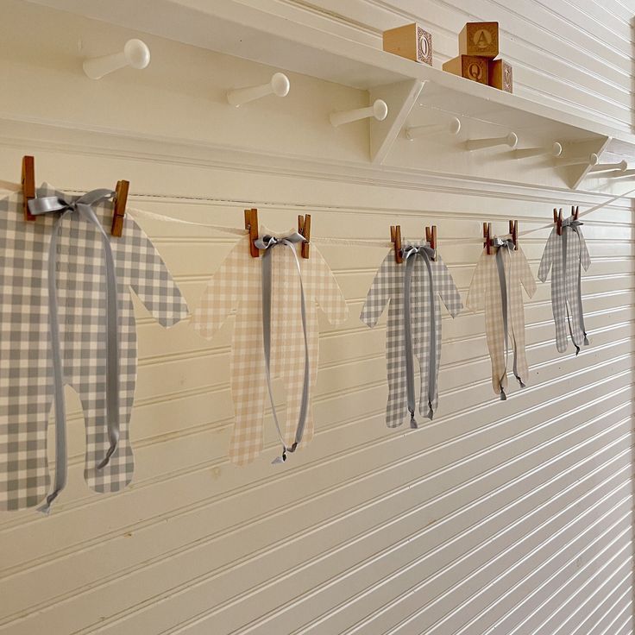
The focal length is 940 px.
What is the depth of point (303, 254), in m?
0.82
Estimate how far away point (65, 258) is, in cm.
67.7
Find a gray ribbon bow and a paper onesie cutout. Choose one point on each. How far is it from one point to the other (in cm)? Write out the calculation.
Gray ribbon bow: pixel (54, 327), depth ≈ 65.7 cm
Paper onesie cutout: pixel (283, 336), depth ≈ 80.8 cm
Offset across the image ≈ 15.5 cm
Depth offset = 80.8 − 65.7 = 15.1 cm
Total distance = √(offset across the image² + depth offset²) = √(15.5² + 15.1²) = 21.6 cm
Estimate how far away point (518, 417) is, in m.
1.31
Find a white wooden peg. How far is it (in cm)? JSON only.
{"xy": [119, 59], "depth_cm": 70.5}
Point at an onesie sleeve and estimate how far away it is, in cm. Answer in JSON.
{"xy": [150, 276], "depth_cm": 70.8}
